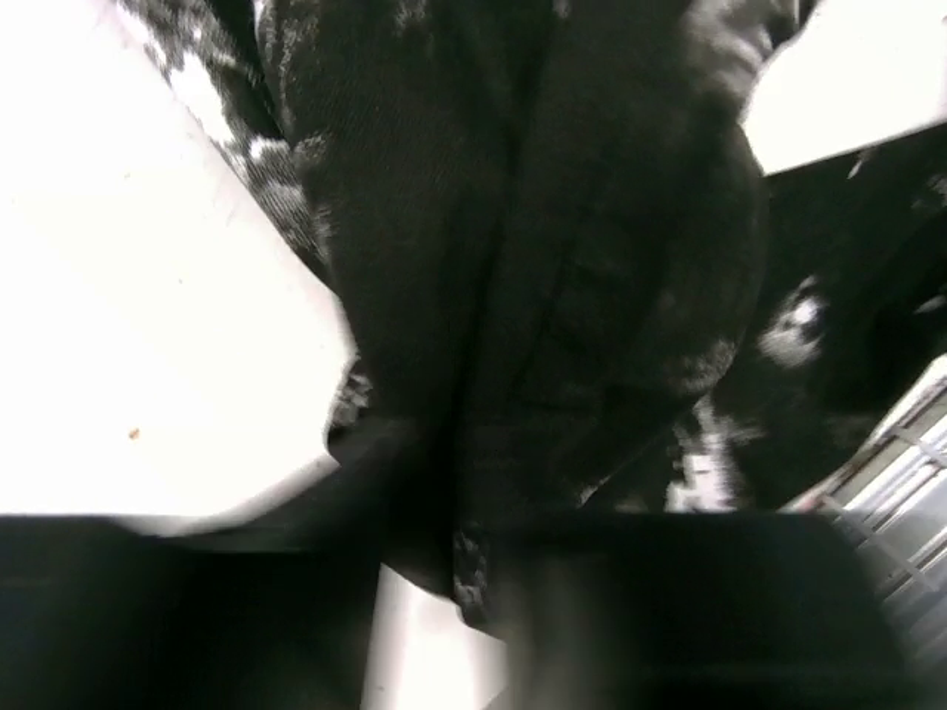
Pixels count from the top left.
what is distance of the black cloth at (x=533, y=266) to the camera
I need it in mm. Return JSON.
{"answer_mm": 176}
Give me the side offset to the black cloth at (x=533, y=266), measured from the fingertips. I need it in mm. Return JSON. Positive means left.
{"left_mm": -26}
